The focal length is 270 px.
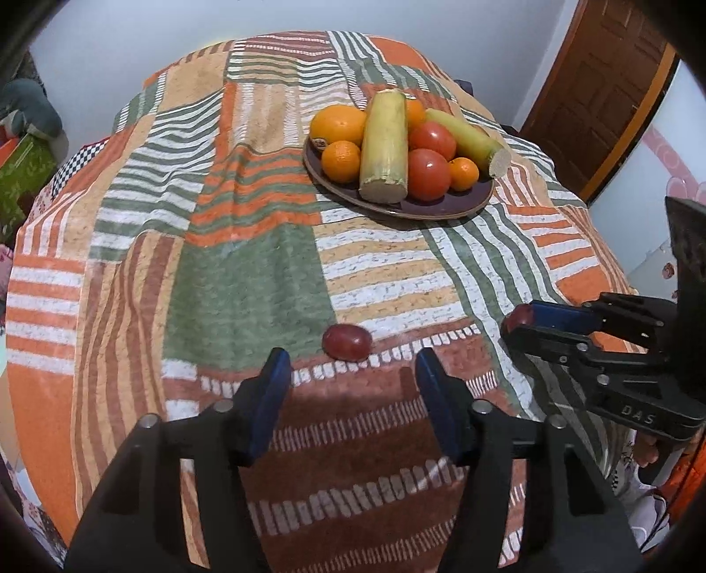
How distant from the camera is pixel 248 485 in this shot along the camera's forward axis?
9.5 cm

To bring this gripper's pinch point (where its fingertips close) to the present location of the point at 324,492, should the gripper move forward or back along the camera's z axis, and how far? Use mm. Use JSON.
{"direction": "back", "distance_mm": 29}

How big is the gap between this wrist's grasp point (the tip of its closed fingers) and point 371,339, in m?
0.02

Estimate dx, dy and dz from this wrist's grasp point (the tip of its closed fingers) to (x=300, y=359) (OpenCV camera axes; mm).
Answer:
(-29, 6, 13)

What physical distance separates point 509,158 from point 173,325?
1.020ft

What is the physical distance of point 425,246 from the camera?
0.659ft

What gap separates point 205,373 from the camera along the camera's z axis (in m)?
0.12

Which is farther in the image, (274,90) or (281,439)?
(274,90)

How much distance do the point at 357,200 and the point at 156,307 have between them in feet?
0.53

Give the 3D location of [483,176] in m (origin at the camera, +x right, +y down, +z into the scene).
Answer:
(0.132, -0.110, 0.240)

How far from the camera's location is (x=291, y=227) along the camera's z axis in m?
0.19

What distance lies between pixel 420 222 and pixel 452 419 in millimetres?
172

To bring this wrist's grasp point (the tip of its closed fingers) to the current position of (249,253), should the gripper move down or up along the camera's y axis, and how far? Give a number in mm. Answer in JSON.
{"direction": "up", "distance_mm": 57}

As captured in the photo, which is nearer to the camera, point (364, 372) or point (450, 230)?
point (364, 372)

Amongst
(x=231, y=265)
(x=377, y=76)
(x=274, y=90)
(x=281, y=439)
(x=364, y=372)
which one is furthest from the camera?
(x=377, y=76)

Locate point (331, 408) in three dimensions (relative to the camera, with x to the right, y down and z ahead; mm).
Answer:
(-12, 64, 129)

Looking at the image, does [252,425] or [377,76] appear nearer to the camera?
[252,425]

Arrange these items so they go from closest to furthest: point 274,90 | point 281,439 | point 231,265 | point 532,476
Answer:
point 532,476 < point 281,439 < point 231,265 < point 274,90

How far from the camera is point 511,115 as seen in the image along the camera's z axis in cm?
158.3

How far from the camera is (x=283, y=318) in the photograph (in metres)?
0.16

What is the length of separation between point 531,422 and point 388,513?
0.09 metres

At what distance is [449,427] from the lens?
70 millimetres

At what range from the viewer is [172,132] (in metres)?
0.26

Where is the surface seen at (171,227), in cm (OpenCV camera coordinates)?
(-14.2, -4.5, 17.3)

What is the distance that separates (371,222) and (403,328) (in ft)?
0.29

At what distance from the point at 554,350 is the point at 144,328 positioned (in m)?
0.23

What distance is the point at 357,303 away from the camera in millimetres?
166
